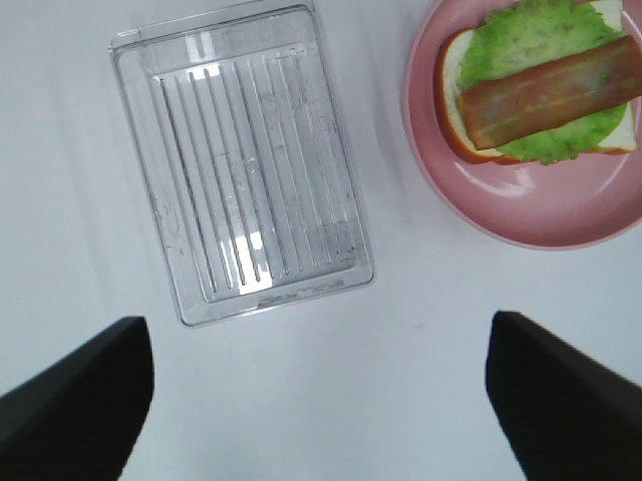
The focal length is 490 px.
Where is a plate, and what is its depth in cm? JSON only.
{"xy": [569, 204], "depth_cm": 37.1}
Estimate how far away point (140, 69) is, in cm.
36.5
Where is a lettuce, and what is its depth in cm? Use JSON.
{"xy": [529, 34], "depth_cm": 34.3}
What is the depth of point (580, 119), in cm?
34.6
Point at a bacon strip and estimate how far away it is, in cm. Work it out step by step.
Pixel: (556, 92)
Edges: (544, 63), (564, 123)
Size in pixels = √((564 - 544)² + (123 - 63)²) = 63 px
Physical size ≈ 4.3 cm
Distance = focal length × physical size / size in pixels = 490 × 4.3 / 63 = 33.4 cm
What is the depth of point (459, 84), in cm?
34.5
